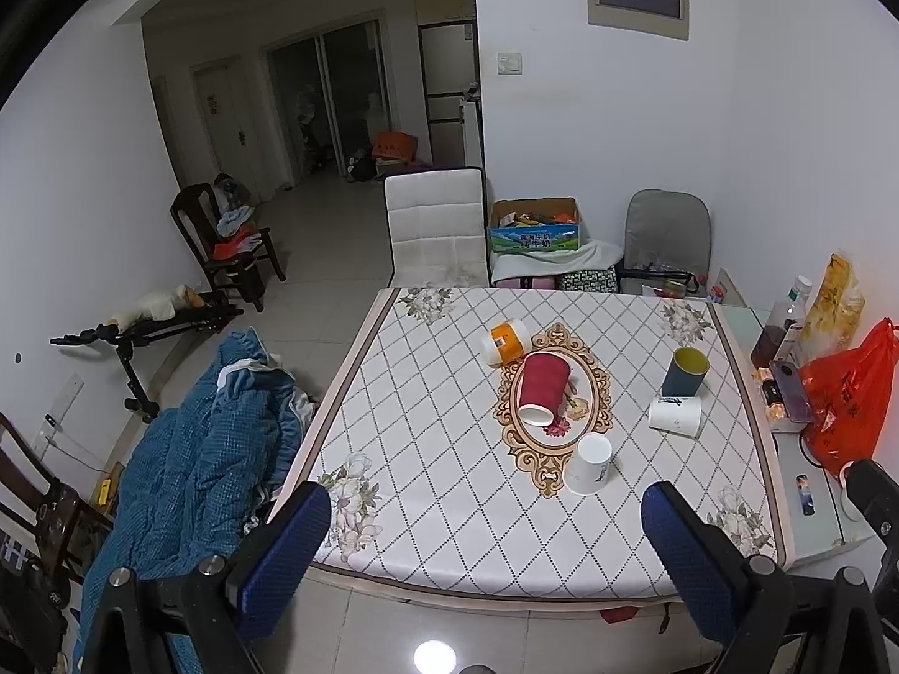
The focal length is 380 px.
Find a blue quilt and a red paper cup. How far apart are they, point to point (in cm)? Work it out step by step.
Blue quilt: pixel (190, 448), depth ≈ 101.1 cm
Red paper cup: pixel (543, 389), depth ≈ 65.2 cm
Offset in the image plane ≈ 114.3 cm
Depth offset = 101.1 − 65.2 = 35.9 cm
Total distance = √(offset in the image plane² + depth offset²) = √(114.3² + 35.9²) = 119.8 cm
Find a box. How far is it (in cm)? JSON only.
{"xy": [535, 224], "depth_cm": 141.1}
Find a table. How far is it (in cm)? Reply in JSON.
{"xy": [419, 498], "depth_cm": 59.4}
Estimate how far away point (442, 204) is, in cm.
145.9
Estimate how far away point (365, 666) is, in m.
0.922
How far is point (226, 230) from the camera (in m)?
2.005
